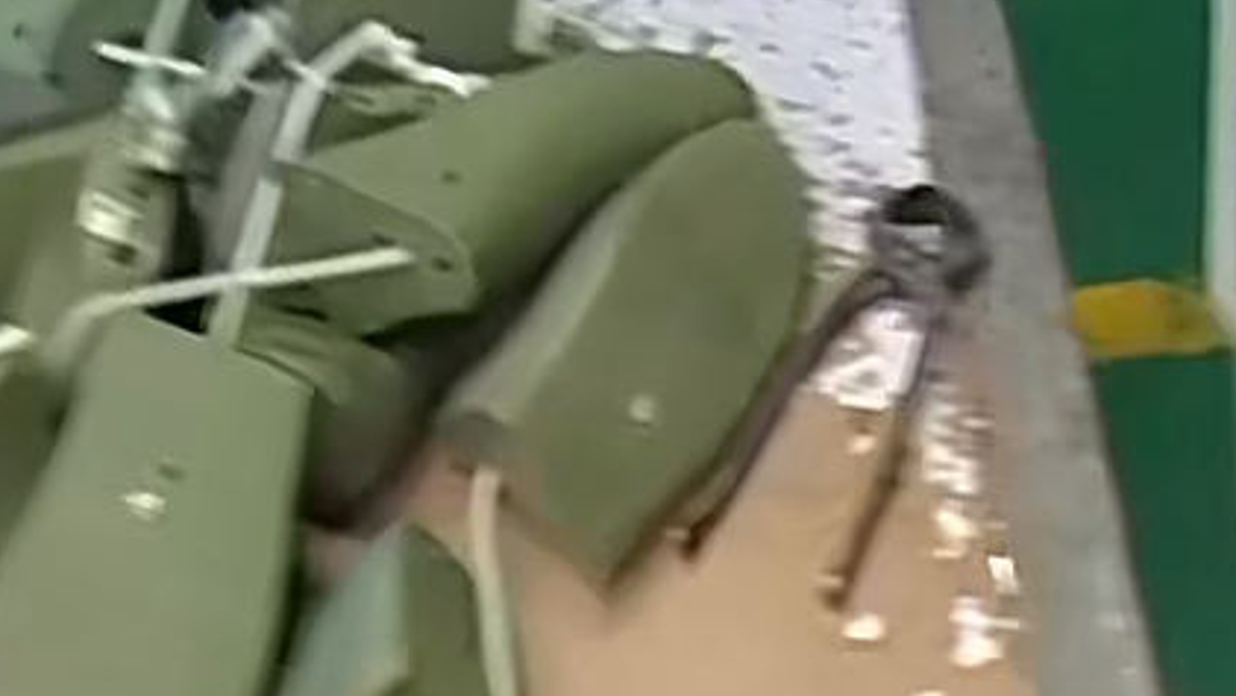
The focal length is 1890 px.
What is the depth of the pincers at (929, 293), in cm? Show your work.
Edges: (982, 231), (820, 595)
True size ≈ 14.3 cm
Apparent size = √((982 - 820)² + (595 - 231)²) = 398 px
Depth = focal length · true size / apparent size = 1890 · 14.3 / 398 = 67.9 cm
